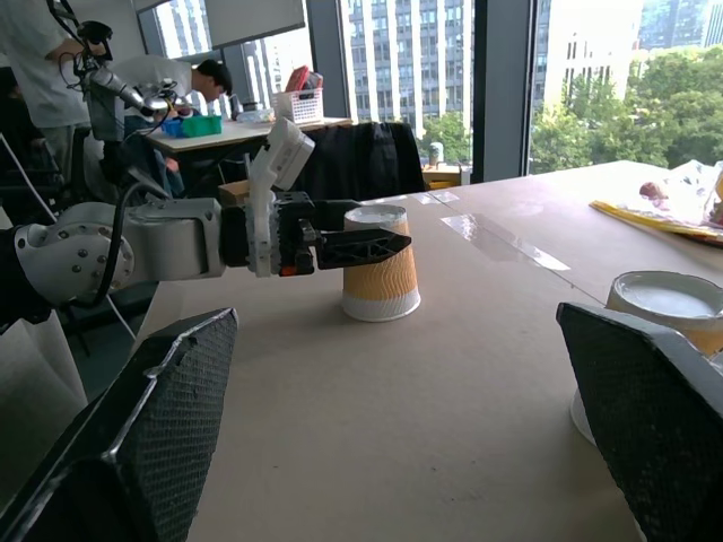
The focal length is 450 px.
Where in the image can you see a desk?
(251, 132)

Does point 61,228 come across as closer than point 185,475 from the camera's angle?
No

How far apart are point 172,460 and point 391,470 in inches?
7.82

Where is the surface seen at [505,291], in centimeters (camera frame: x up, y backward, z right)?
(-2.0, -40.8, 13.9)

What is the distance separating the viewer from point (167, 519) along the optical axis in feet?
0.216

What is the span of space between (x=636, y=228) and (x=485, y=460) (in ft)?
1.348

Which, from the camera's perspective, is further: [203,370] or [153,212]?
[153,212]

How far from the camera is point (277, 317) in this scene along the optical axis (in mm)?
408

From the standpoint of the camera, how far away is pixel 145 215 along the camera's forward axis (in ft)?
1.047

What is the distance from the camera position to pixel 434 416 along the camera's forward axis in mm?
276

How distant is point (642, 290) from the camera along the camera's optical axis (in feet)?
0.737

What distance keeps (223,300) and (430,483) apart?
0.288m

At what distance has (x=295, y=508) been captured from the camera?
0.747ft

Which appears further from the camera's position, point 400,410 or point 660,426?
point 400,410

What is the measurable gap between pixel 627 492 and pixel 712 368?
0.027 metres

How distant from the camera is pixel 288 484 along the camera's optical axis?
0.795 feet

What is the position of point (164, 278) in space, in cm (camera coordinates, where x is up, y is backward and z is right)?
(-0.6, -32.4, -13.8)

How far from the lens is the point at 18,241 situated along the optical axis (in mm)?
290
